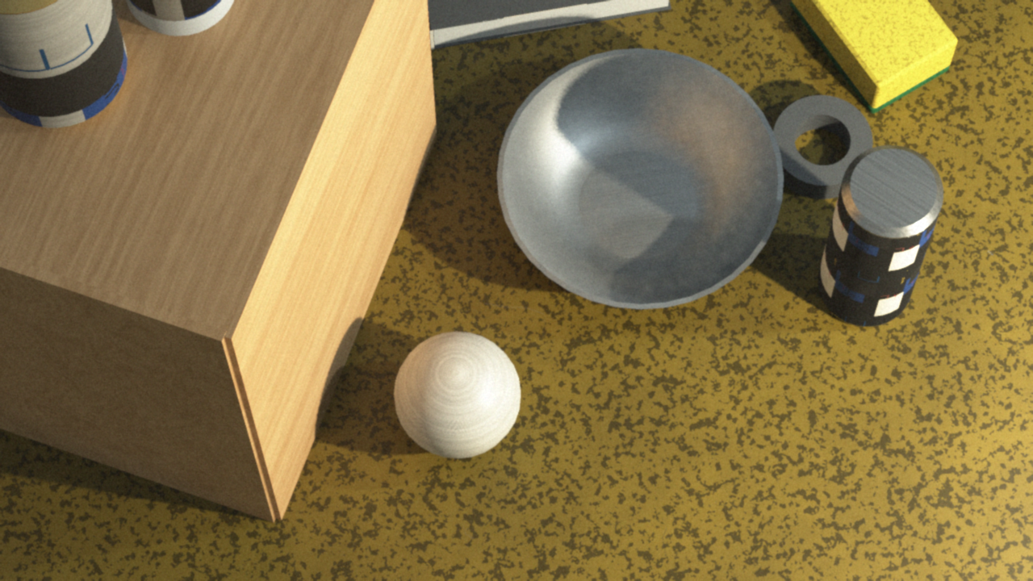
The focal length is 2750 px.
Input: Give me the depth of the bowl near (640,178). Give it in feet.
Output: About 5.2 ft.
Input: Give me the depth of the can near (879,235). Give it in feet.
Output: About 4.7 ft.
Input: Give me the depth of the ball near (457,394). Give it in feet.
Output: About 4.8 ft.
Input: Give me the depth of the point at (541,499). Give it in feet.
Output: About 4.9 ft.
